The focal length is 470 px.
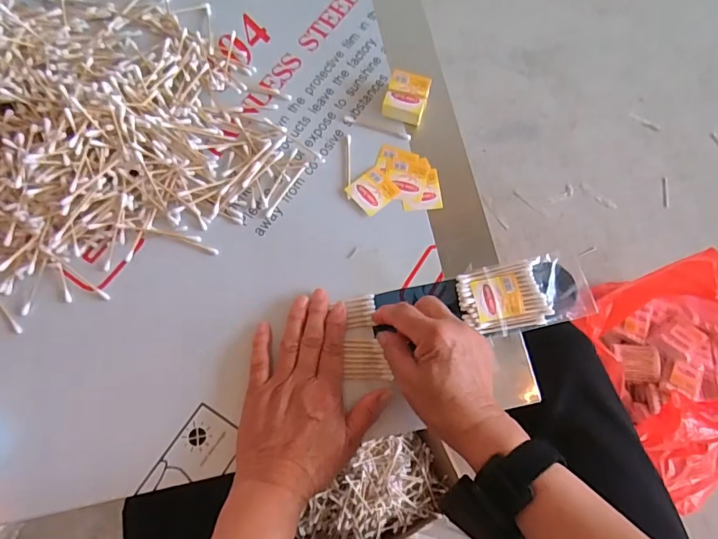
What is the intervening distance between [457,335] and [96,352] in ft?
1.004

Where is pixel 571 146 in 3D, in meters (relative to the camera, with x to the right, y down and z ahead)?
(0.465, -0.268, 0.996)

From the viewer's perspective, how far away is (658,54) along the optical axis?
1.070 meters

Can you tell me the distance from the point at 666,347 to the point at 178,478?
716mm

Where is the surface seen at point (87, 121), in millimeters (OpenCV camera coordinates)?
(-240, -132, 427)

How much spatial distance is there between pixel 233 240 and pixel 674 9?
4.169 feet

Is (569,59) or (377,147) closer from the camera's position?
(377,147)

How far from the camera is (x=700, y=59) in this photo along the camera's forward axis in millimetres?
1050

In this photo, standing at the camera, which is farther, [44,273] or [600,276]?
[600,276]

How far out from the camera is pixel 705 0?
1.113m

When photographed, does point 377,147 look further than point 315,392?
Yes

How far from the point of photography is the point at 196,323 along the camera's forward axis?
0.422 metres

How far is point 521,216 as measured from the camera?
0.944 metres

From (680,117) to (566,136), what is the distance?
0.862ft

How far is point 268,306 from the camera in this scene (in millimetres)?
432

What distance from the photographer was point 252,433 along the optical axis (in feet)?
1.208

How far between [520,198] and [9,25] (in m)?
0.836

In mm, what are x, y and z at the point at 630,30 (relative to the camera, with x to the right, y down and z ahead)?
(661, -581, 1098)

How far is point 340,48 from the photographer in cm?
51.3

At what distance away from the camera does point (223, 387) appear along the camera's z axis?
407mm

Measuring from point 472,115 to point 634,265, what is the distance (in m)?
0.459

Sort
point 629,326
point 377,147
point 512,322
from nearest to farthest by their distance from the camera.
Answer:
point 512,322 → point 377,147 → point 629,326

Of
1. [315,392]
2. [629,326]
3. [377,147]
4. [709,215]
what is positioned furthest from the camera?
[709,215]
